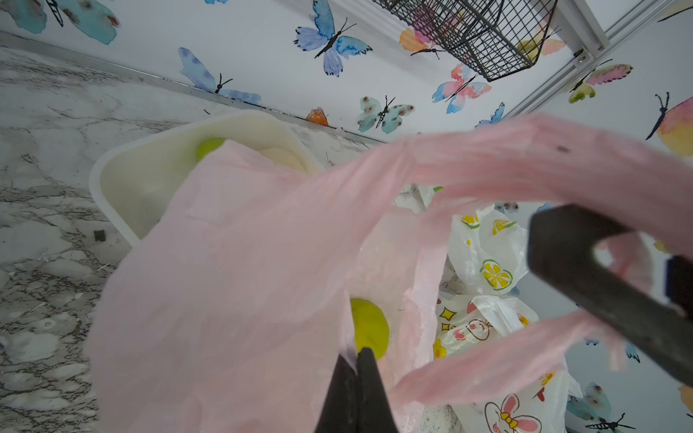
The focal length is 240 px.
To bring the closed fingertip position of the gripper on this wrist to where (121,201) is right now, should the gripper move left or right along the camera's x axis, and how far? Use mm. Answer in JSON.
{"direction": "left", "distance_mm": 257}

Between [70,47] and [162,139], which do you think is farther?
[70,47]

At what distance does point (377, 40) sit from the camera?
1.451 feet

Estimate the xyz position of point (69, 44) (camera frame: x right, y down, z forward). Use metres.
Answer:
(-0.396, -0.234, 0.343)

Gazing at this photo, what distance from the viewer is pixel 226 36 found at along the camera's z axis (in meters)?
0.38

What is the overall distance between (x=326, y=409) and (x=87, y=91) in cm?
47.9

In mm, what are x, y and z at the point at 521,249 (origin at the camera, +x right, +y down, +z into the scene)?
(346, 54, 491)

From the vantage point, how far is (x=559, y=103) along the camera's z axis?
0.61 m

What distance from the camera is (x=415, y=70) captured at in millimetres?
511

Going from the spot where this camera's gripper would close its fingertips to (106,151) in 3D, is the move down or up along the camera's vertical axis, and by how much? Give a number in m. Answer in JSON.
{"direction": "up", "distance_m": 0.134}

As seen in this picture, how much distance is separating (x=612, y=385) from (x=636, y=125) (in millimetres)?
532

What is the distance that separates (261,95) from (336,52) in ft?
0.54

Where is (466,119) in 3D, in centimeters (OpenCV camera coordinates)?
(32.4, -26.3, 67.6)

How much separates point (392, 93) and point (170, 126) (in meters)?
0.43

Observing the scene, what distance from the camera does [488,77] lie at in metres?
0.39

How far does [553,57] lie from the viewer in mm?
561

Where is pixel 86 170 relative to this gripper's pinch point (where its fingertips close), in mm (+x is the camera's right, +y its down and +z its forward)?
(-314, -106, 194)

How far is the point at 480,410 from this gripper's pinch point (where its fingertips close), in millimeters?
380

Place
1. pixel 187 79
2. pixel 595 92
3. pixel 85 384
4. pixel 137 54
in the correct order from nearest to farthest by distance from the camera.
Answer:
pixel 85 384
pixel 137 54
pixel 187 79
pixel 595 92

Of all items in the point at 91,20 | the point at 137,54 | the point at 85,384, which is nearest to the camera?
the point at 85,384

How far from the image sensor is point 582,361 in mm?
576

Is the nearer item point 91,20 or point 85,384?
point 85,384

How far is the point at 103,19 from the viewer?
32.9cm

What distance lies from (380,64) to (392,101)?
0.10m

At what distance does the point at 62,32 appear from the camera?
1.084 feet

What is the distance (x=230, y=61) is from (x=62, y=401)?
448 millimetres

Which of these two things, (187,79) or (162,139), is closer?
(162,139)
